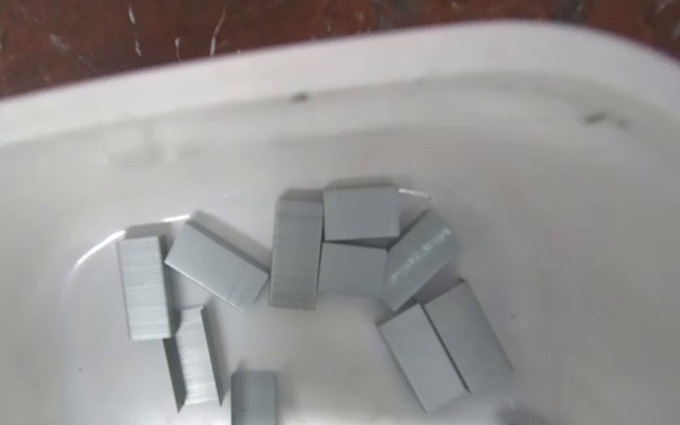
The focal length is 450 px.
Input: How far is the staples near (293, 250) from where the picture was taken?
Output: Depth: 120 mm.
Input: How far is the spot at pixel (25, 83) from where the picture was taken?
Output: Depth: 119 mm.
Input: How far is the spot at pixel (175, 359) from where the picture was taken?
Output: Depth: 120 mm.
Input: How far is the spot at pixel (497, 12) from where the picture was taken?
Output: Depth: 132 mm.
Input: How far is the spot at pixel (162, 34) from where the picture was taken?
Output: Depth: 123 mm.
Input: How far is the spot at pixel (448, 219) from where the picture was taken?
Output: Depth: 126 mm.
